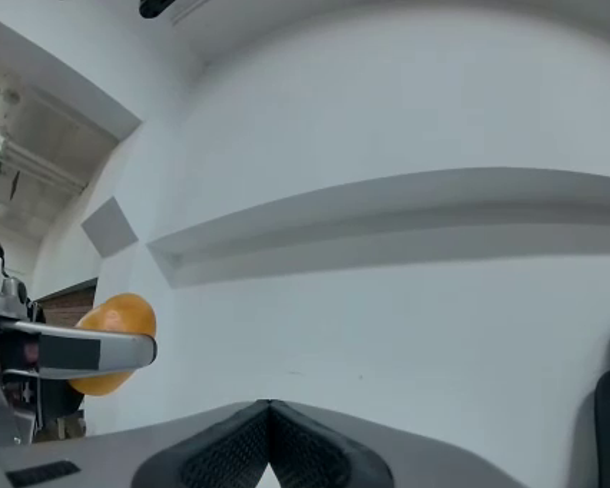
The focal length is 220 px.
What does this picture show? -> A wrist camera view shows a dark gripper tip at the bottom, a pale wall with a long recess, and another robotic gripper holding a rounded orange object on the left.
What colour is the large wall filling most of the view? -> White.
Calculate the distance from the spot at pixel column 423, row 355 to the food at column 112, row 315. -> Straight line: 570 mm.
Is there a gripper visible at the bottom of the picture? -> Yes, there is.
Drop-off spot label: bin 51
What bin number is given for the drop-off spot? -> The drop-off spot is bin 51.
